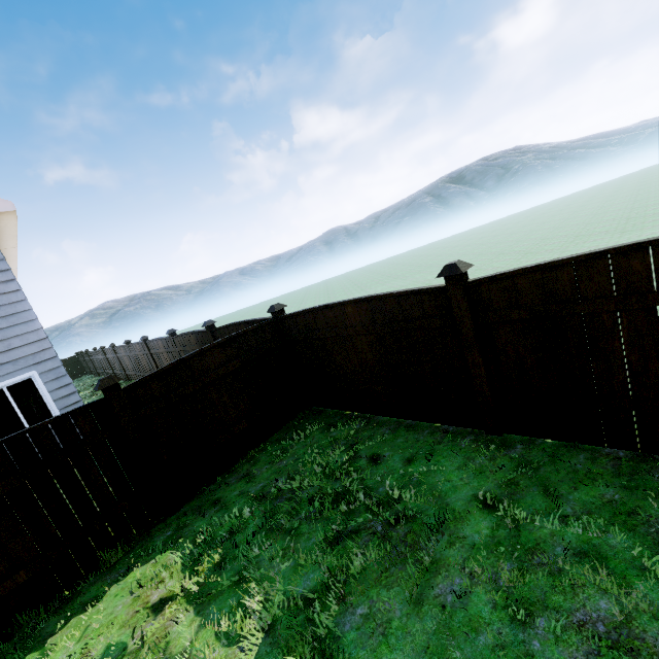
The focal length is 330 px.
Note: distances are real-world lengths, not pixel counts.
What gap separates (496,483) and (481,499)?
0.28 meters

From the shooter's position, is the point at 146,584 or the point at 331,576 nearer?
the point at 331,576

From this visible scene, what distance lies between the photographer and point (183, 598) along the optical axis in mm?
3395

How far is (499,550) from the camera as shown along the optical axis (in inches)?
111

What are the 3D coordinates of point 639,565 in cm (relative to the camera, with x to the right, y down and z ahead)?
(224, 170, 238)

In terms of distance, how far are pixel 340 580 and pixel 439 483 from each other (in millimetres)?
1428

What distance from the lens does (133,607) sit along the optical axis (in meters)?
3.45

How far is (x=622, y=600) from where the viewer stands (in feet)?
7.13

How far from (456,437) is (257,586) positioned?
288cm

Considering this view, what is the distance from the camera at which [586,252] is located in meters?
2.95

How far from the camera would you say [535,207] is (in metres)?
45.0

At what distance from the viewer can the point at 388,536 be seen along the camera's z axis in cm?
325

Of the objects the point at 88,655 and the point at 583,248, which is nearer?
the point at 88,655

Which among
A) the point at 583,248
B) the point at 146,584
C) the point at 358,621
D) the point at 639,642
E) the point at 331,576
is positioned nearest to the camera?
the point at 639,642

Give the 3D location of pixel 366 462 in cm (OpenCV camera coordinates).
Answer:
(50, 183, 453)

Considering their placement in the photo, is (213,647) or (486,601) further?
(213,647)

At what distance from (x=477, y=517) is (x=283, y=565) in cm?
197

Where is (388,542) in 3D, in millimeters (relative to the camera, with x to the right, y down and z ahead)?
(583, 2093, 3244)

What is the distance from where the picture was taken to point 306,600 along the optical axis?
2959 millimetres

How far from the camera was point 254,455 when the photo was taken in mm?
5746

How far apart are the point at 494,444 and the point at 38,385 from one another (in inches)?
388

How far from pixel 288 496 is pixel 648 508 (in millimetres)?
3652

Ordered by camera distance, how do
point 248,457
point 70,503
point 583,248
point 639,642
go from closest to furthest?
point 639,642
point 70,503
point 248,457
point 583,248
